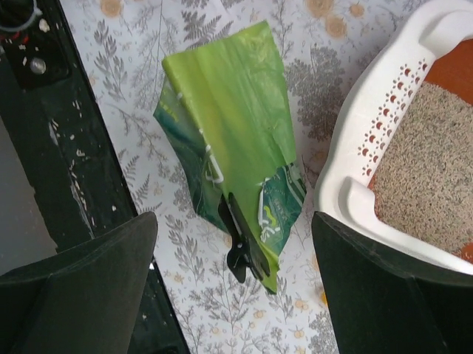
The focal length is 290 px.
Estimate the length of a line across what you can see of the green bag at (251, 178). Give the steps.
Real size ≈ 21.4 cm
Edge pixels: (203, 46), (279, 254)
Size in pixels = √((279 − 203)² + (254 − 46)²) = 221 px
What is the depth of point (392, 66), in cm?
30.1
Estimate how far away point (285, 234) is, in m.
0.313
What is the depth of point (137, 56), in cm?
39.2
